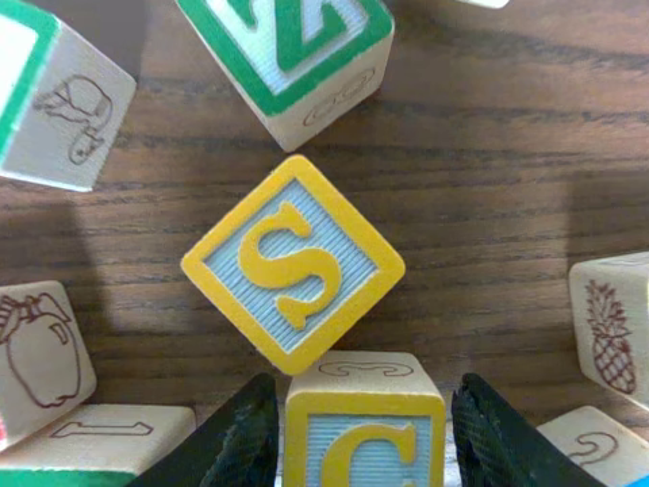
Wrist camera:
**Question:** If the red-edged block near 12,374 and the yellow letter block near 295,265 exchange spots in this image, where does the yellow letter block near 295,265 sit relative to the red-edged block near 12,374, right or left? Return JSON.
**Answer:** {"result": "left"}

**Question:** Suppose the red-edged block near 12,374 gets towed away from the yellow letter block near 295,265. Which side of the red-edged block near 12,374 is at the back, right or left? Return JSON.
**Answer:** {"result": "right"}

